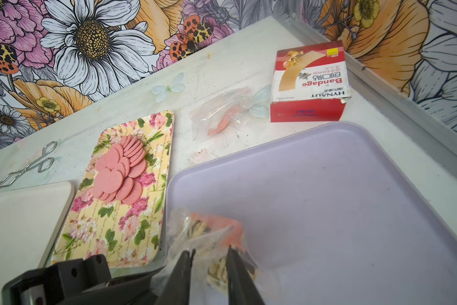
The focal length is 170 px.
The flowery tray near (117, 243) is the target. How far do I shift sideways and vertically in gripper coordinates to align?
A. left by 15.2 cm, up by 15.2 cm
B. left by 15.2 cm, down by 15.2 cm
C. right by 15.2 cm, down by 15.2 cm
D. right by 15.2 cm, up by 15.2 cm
B. left by 15.2 cm, down by 15.2 cm
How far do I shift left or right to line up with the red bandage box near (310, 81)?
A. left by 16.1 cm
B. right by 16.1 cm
B. right by 16.1 cm
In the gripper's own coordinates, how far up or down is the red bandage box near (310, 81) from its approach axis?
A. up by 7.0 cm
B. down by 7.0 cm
A. up by 7.0 cm
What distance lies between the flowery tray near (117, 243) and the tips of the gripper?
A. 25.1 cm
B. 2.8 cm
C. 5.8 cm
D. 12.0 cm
A. 25.1 cm
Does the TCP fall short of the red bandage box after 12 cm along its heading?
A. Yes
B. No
A. Yes
